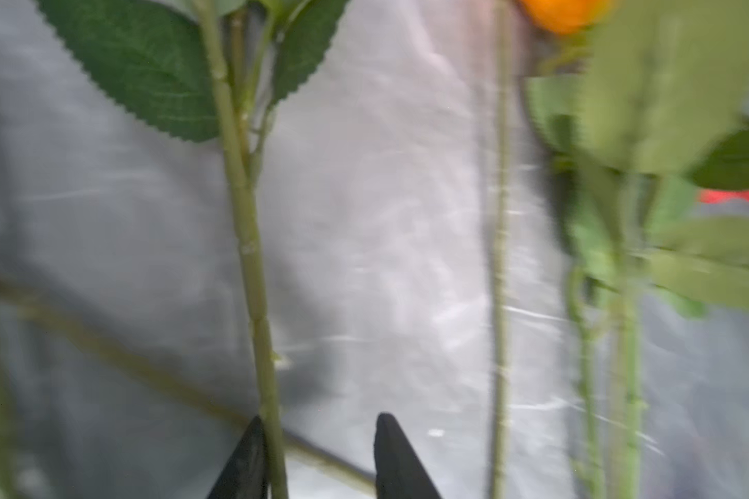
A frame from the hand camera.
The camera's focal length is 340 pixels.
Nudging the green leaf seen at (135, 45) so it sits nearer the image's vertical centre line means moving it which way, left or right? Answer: right
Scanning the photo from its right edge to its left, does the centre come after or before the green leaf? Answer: before
